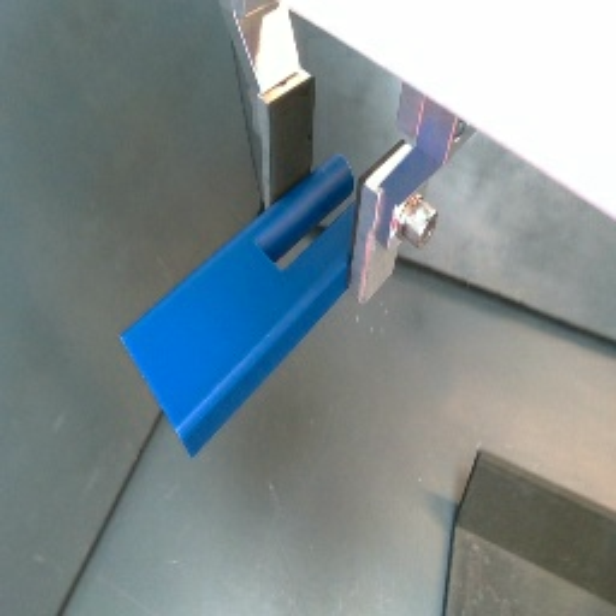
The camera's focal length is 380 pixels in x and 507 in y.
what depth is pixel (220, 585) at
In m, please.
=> 0.227 m
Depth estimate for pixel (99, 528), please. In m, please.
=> 0.232 m
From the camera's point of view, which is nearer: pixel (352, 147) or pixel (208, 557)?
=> Pixel (208, 557)
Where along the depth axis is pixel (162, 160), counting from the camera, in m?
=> 0.283 m
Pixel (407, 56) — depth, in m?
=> 0.077 m
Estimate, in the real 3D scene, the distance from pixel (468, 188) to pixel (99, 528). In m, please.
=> 0.323 m
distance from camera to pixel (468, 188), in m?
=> 0.306 m
